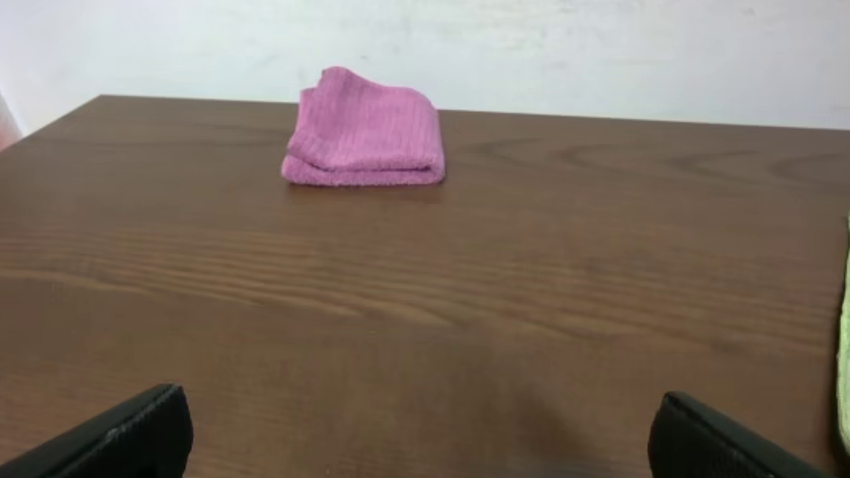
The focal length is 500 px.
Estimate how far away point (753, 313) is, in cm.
33.1
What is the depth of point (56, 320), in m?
0.338
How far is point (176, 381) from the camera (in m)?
0.296
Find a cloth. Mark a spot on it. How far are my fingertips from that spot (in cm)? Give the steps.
Where the fingertips would meet: pixel (410, 413), depth ≈ 9.5 cm
Cloth: pixel (367, 136), depth ≈ 48.4 cm
Ahead = object depth - fingertip depth = 48.4 - 9.5 = 38.9 cm
Right of the fingertips ≈ -4.6 cm
Down from the fingertips ≈ -12.9 cm
Straight-line distance = sqrt(ahead^2 + right^2 + down^2) = sqrt(38.9^2 + (-4.6)^2 + (-12.9)^2) = 41.2 cm
